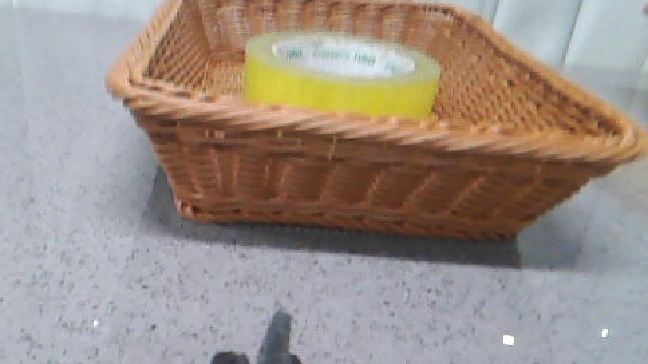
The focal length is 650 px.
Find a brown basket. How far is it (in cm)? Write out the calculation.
Location: (516, 137)
Edge pixels: (118, 96), (642, 131)
Size in pixels = √((642 − 118)² + (131 − 96)²) = 525 px
Physical size ≈ 22.7 cm
Distance = focal length × physical size / size in pixels = 650 × 22.7 / 525 = 28.1 cm
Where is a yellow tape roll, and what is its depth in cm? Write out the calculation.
Location: (292, 79)
Edge pixels: (245, 63), (438, 81)
Size in pixels = √((438 − 245)² + (81 − 63)²) = 194 px
Physical size ≈ 10.4 cm
Distance = focal length × physical size / size in pixels = 650 × 10.4 / 194 = 34.8 cm
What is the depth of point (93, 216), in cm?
31.5
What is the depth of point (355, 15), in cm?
55.7
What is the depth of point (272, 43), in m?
0.39
